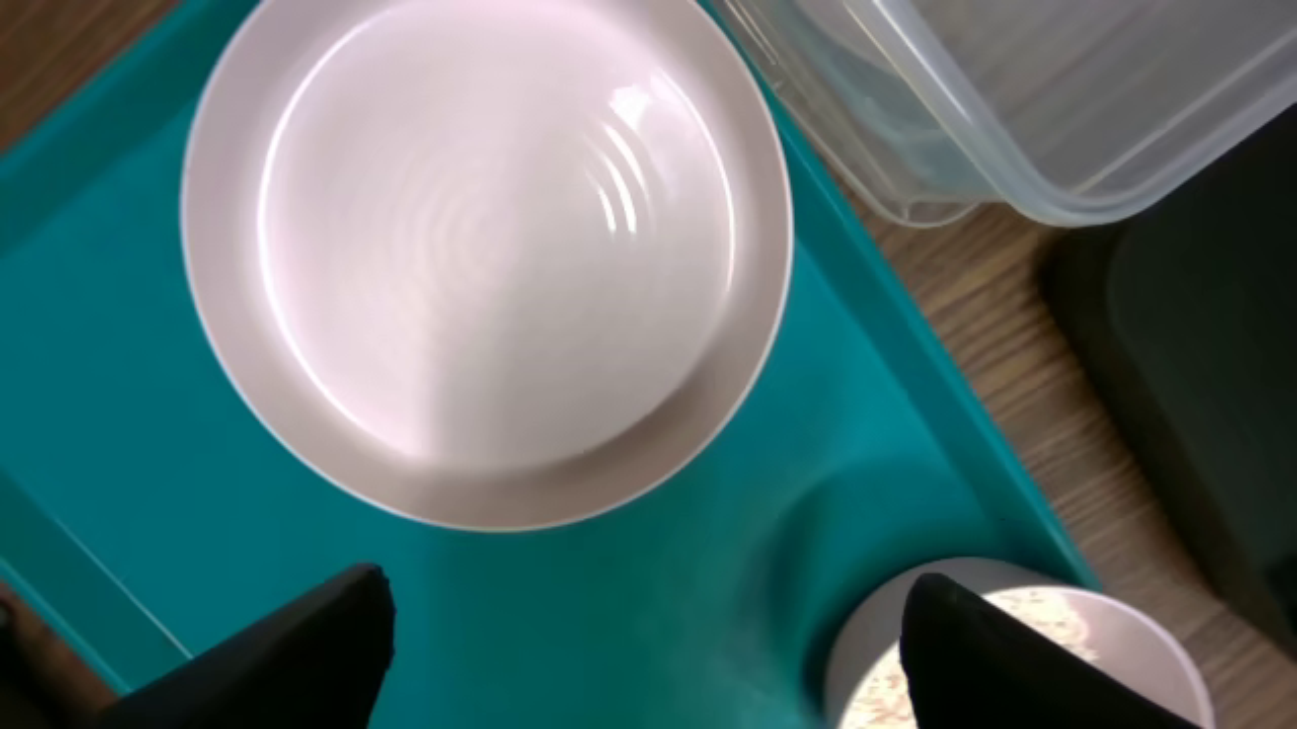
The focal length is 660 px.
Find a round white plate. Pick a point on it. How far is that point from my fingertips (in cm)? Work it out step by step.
Where the fingertips would meet: pixel (643, 598), depth ~ 9.5 cm
Round white plate: pixel (487, 264), depth ~ 21.2 cm
Forward = object depth - fingertip depth = 21.2 - 9.5 = 11.7 cm
Right of the fingertips ~ -5.1 cm
Down from the fingertips ~ -6.6 cm
Distance = sqrt(forward**2 + right**2 + down**2) = sqrt(11.7**2 + (-5.1)**2 + (-6.6)**2) = 14.4 cm
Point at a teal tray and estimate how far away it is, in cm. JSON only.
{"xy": [122, 424], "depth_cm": 23.8}
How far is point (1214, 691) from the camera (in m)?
0.25
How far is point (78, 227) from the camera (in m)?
0.22
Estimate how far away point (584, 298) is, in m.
0.21
